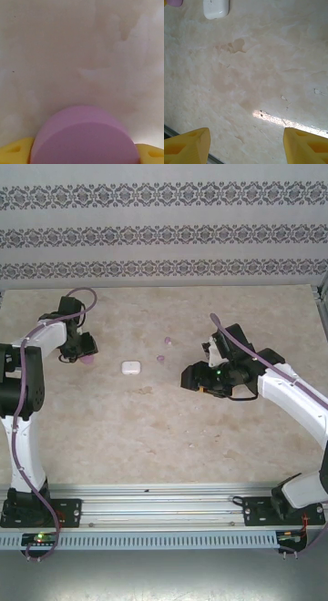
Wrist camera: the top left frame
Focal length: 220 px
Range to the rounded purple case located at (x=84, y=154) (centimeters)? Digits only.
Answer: 7.3
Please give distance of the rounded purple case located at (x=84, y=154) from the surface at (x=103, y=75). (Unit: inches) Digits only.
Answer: 1.4
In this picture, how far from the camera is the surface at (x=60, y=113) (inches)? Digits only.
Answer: 3.5
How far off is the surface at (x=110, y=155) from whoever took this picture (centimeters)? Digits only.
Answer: 7.4
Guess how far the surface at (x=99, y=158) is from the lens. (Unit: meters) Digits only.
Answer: 0.073
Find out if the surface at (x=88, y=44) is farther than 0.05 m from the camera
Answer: yes
